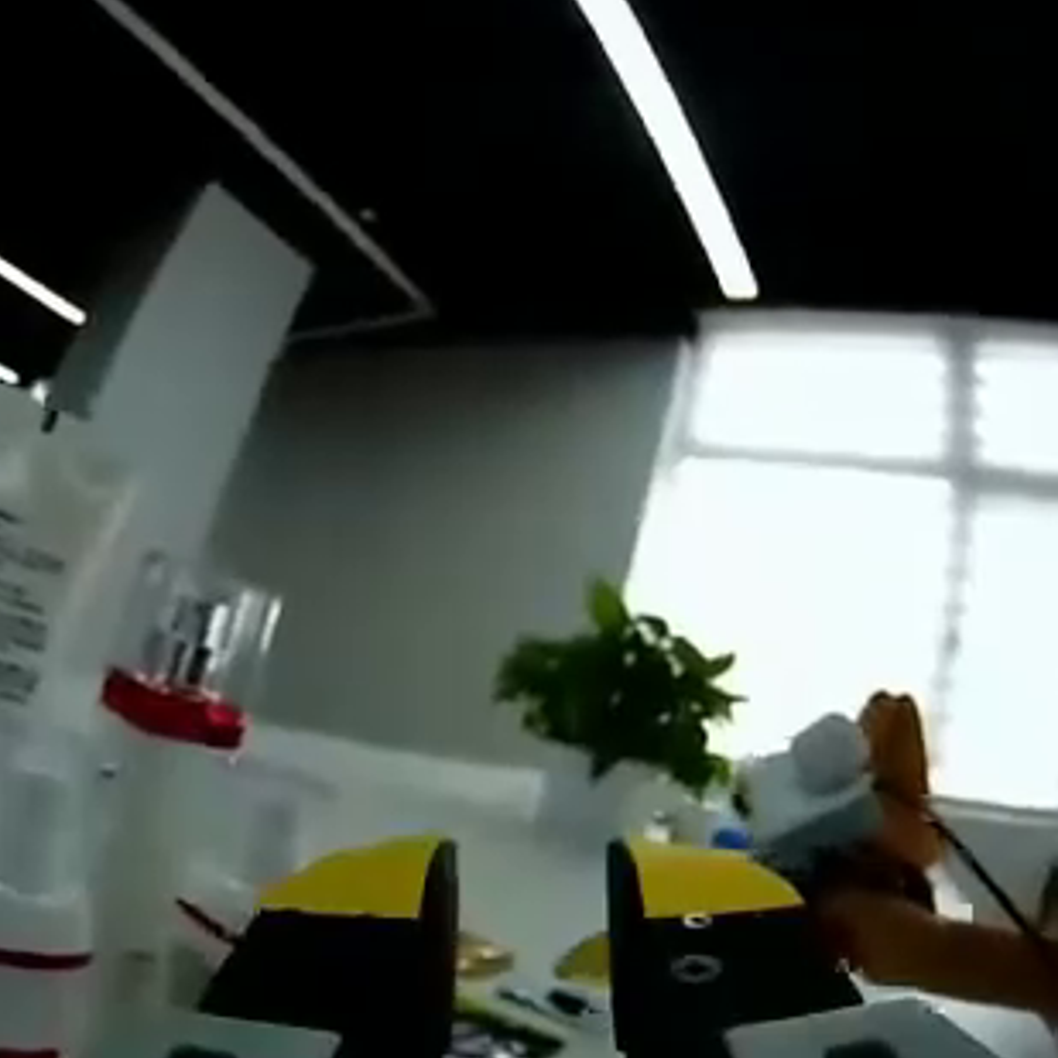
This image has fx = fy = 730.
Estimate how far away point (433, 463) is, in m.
3.275
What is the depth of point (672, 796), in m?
0.962
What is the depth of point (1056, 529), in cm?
200.5
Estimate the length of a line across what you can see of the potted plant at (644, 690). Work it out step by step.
Real size ≈ 28.4 cm
Edges: (542, 739), (718, 655)
Size in the image = √((718 − 542)² + (739 − 655)²) = 195 px
